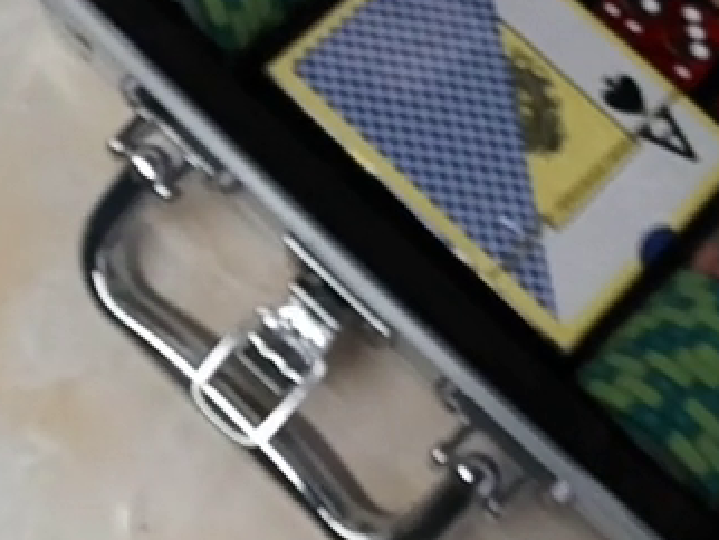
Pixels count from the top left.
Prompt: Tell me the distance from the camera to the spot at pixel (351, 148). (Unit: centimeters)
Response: 24.3 centimeters

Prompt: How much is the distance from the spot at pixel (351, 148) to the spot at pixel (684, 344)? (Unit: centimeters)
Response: 8.1 centimeters

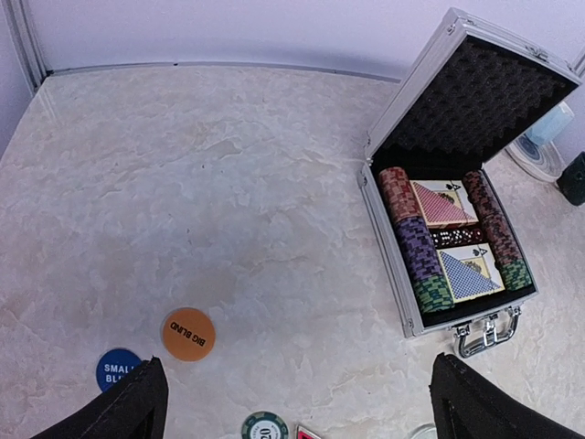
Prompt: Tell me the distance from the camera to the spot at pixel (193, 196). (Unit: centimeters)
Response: 34.5 centimeters

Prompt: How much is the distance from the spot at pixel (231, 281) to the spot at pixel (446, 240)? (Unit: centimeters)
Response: 24.9 centimeters

